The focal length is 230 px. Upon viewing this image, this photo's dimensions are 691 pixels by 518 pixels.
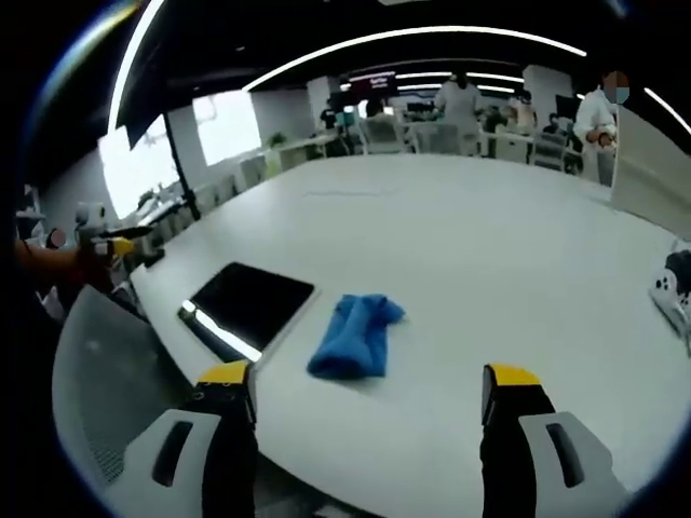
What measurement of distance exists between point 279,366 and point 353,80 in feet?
11.09

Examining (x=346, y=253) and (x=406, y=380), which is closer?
(x=406, y=380)

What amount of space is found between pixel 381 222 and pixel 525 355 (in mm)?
346

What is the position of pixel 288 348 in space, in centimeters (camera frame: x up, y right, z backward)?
(-9.5, -7.8, -23.5)

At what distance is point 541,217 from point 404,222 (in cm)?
32.5

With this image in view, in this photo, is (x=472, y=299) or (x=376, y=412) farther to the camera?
(x=472, y=299)

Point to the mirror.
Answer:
(251, 303)

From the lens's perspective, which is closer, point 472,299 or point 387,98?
point 472,299

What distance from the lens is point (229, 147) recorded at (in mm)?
4132

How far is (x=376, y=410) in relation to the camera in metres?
0.17

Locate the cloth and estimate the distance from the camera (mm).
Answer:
[355, 335], 193 mm

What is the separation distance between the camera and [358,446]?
14.2cm

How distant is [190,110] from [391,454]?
5860 mm

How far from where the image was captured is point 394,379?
19.0cm

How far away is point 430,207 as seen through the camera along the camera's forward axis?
0.48 m

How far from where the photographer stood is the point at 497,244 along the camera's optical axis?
0.33m

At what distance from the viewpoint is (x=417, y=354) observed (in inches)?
8.17

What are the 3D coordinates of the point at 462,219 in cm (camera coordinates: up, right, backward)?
(8.7, 20.7, -41.2)

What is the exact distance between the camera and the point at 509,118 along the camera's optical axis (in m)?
2.33
